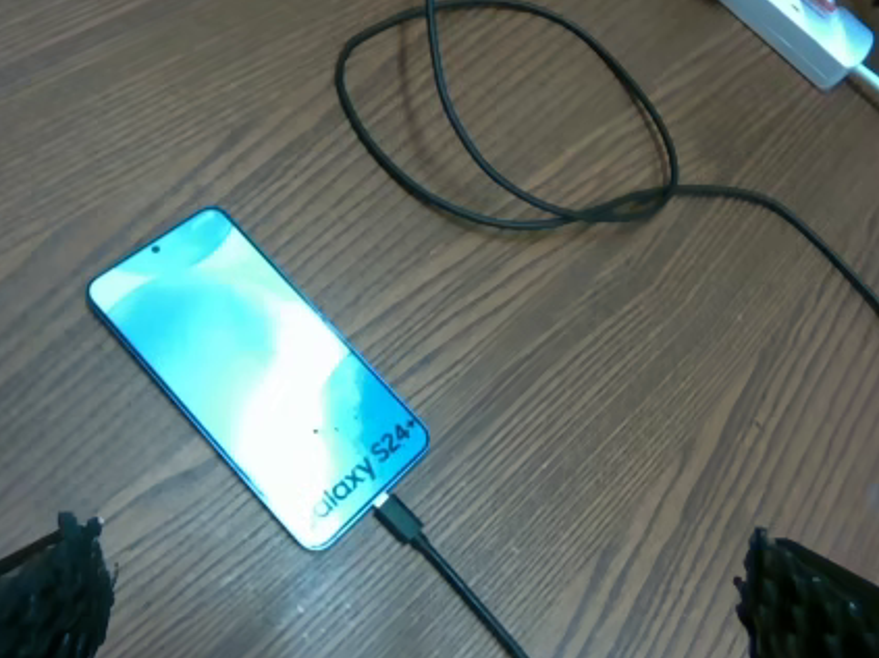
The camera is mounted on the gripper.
Which way to the phone at (302, 418) from the tool tip, left or right?
left
Robot, how far forward along the gripper's pointing direction is the phone at (302, 418) from your fingertips, in inches?
7.1
